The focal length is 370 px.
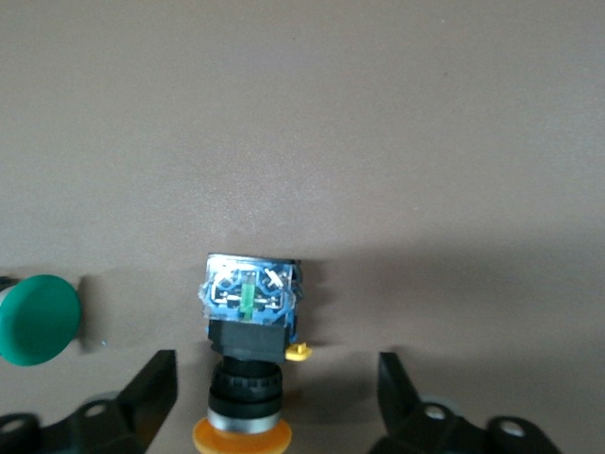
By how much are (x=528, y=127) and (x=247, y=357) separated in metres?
0.149

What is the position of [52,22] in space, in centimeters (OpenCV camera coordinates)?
(-13.0, -10.6, 18.7)

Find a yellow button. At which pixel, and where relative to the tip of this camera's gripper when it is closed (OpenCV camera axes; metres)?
(247, 364), offset (-0.011, -0.008, -0.026)

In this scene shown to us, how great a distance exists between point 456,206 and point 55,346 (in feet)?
0.612

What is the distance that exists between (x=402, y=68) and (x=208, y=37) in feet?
0.305

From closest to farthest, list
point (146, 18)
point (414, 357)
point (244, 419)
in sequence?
point (244, 419), point (414, 357), point (146, 18)

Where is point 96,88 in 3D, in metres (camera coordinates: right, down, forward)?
(-0.104, -0.070, 0.182)

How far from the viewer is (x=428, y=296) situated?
15.8 centimetres

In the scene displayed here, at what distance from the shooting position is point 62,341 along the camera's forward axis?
16.5 centimetres

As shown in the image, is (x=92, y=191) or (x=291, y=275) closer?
(x=291, y=275)

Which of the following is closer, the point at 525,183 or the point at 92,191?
the point at 525,183

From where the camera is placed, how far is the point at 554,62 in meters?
0.153

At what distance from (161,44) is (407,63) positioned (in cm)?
11.9

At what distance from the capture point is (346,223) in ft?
0.537

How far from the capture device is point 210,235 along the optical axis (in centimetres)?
17.2

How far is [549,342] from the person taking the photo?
0.150 meters

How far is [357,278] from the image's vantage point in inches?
6.39

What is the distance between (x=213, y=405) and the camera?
0.140 metres
